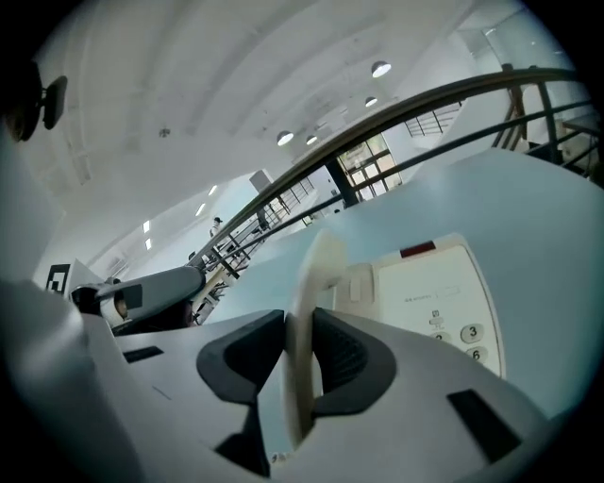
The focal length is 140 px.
[INFO] the surface at [310, 119] depth estimate: 4.72 m
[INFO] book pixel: Can't see any book
[INFO] closer to camera (the dark railing at pixel [396, 123] vs the surface at [314, 168]): The dark railing at pixel [396, 123]
[INFO] closer: the surface at [189, 165] or the surface at [340, 228]: The surface at [340, 228]
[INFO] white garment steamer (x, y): No white garment steamer visible
